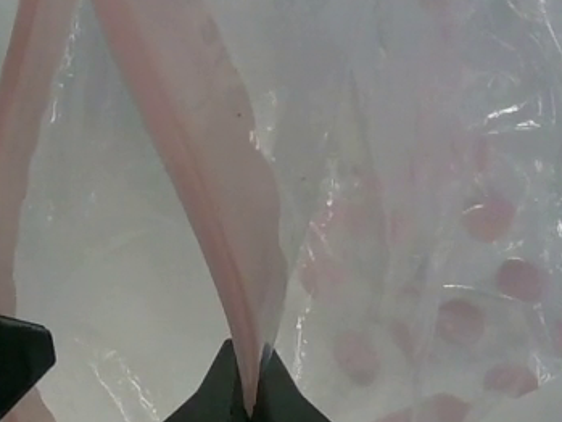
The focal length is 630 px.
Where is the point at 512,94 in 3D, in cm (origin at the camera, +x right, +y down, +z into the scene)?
(11.9, -5.9, 33.5)

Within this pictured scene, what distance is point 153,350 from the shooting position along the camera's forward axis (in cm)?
31.4

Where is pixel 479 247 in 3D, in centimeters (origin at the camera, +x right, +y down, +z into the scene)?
(10.3, 1.9, 33.1)

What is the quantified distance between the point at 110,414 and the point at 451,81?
0.244m

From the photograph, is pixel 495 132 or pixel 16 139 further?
pixel 495 132

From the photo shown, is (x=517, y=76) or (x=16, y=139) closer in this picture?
(x=16, y=139)

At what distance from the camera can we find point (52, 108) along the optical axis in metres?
0.313

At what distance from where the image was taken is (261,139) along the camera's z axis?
0.325m

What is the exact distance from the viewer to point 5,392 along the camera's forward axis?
16.1 cm

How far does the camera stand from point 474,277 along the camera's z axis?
0.330 metres

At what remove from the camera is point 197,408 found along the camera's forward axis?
98mm

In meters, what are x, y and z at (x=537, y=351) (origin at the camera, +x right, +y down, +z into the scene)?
(0.136, 0.075, 0.335)

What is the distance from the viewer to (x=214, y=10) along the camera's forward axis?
32.1cm

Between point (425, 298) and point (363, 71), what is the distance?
0.120 meters

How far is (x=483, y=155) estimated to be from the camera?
1.093 feet

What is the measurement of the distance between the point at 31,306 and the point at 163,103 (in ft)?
0.398

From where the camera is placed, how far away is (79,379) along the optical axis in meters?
0.311

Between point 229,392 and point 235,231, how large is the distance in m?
0.213

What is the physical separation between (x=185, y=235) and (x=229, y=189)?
0.032 m

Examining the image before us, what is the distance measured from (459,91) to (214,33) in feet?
0.417
